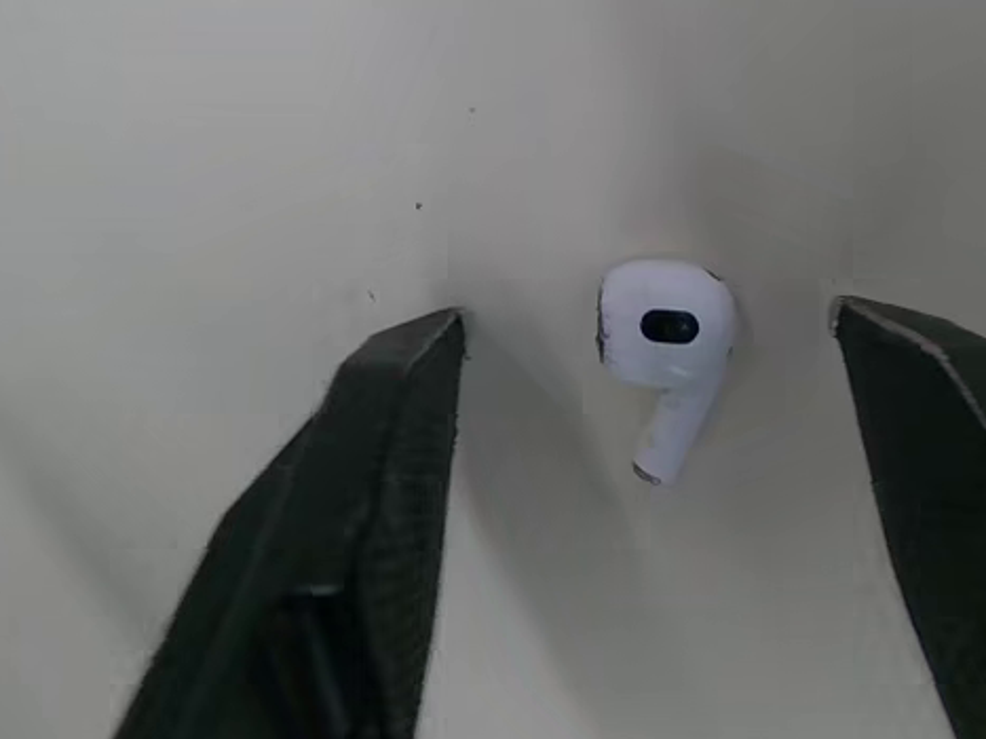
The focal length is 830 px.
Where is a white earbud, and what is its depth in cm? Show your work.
Location: (664, 309)
Edges: (613, 371), (723, 371)
Apparent size = 723 - 613 = 110 px
Actual size: about 1.3 cm
Distance = focal length * actual size / apparent size = 830 * 1.3 / 110 = 9.8 cm
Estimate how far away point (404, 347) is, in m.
0.083
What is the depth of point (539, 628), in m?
0.116
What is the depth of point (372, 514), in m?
0.065
